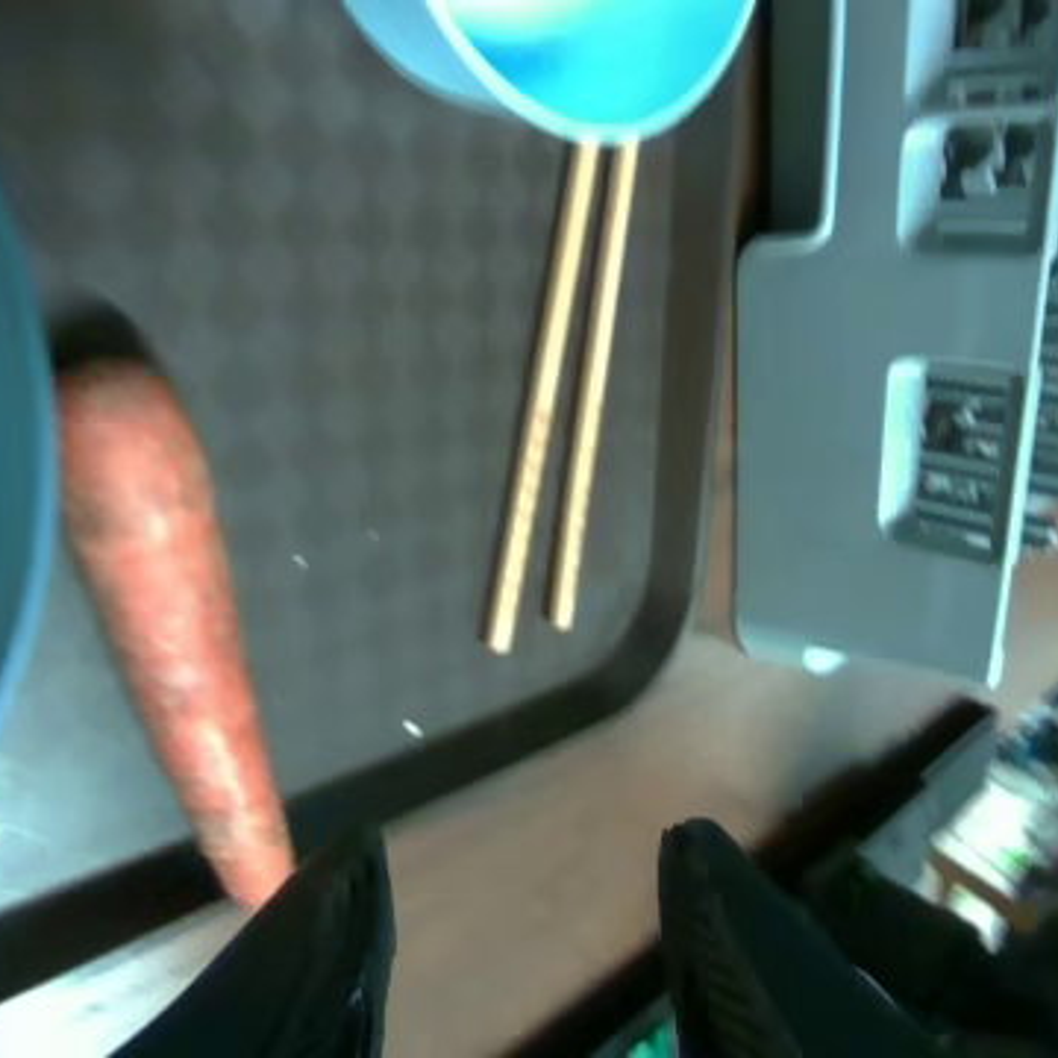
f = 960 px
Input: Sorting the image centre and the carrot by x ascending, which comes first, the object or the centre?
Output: The object
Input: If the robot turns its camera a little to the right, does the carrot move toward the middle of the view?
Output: No
